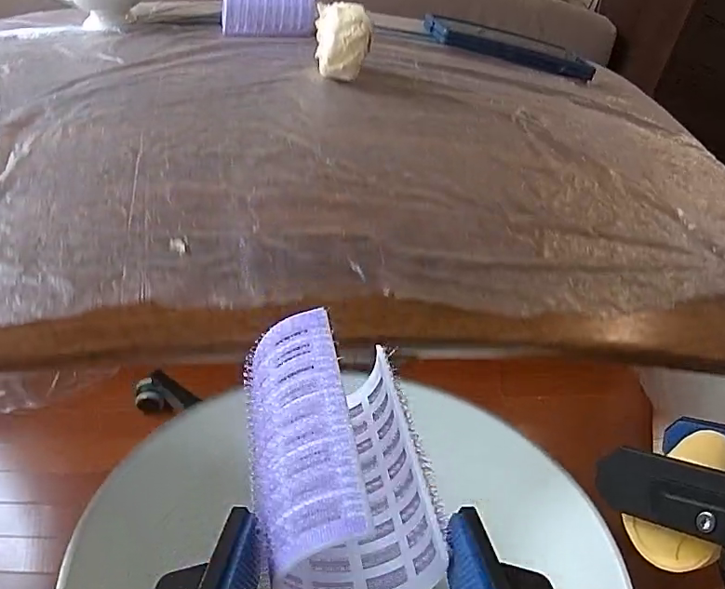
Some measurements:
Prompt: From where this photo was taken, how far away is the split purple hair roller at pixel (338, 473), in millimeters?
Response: Somewhere near 104 mm.

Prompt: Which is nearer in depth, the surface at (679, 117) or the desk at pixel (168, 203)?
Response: The desk at pixel (168, 203) is nearer.

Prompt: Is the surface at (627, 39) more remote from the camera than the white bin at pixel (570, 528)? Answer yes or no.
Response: yes

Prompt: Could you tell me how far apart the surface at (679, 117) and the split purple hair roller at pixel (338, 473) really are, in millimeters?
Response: Approximately 1976 mm.

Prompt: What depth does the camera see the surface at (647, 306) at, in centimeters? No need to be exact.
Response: Looks like 25 cm.

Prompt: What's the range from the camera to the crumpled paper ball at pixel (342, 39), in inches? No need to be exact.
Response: Its depth is about 13 in.

